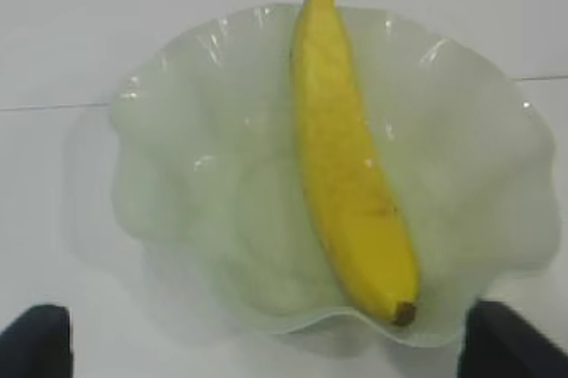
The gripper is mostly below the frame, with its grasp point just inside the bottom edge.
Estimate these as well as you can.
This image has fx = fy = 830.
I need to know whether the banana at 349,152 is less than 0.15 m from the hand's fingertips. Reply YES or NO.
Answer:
NO.
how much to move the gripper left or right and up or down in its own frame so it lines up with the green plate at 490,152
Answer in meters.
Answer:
Right 0.119 m, then down 0.087 m.
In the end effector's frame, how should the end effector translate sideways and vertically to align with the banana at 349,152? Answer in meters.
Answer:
Right 0.046 m, then down 0.085 m.
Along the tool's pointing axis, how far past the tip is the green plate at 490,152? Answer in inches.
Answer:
~11.8 in.
